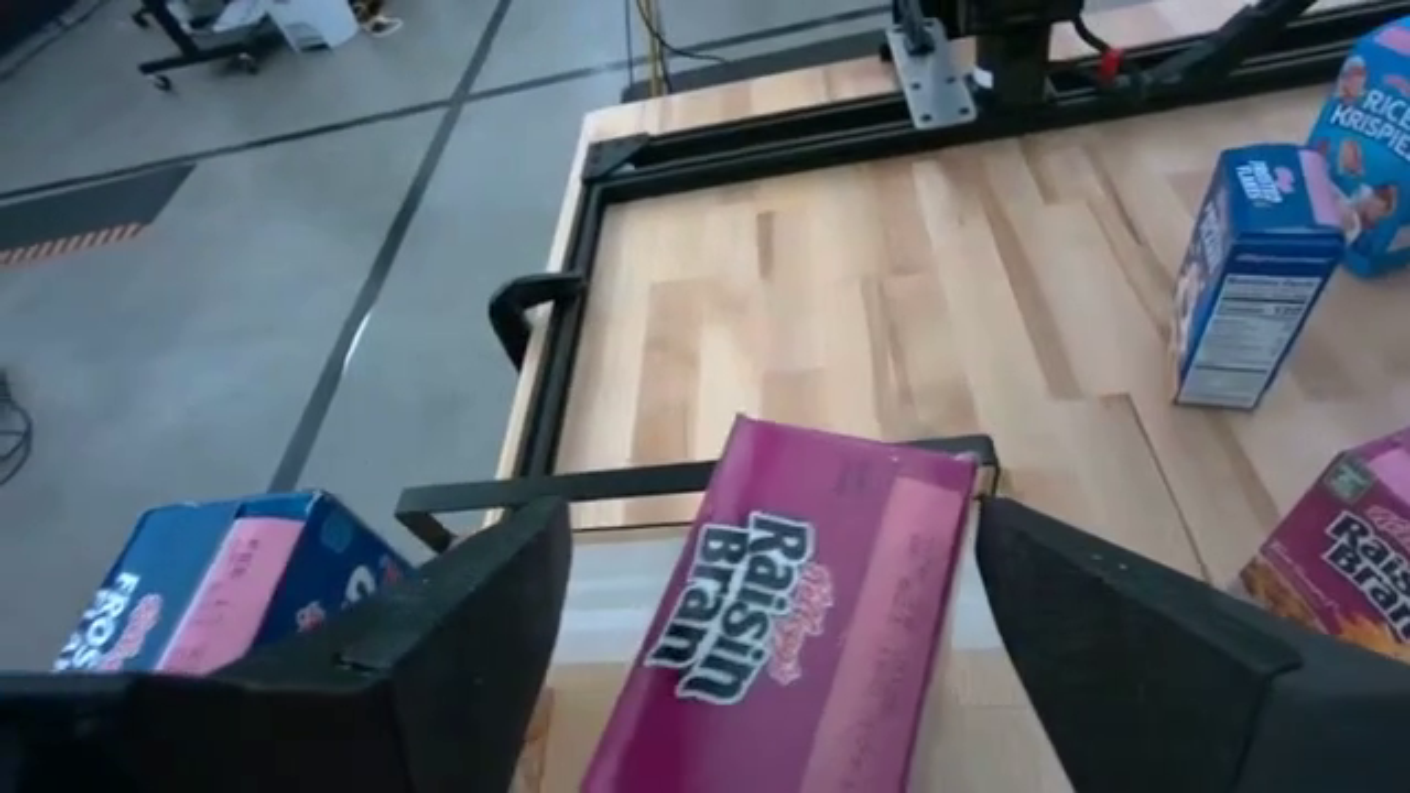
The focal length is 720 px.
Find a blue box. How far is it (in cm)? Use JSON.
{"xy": [1265, 252], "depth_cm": 32.0}
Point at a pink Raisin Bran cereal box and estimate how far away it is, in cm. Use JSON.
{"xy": [772, 701], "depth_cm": 9.2}
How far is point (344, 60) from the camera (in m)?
3.415
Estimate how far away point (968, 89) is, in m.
0.617
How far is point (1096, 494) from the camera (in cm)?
38.7
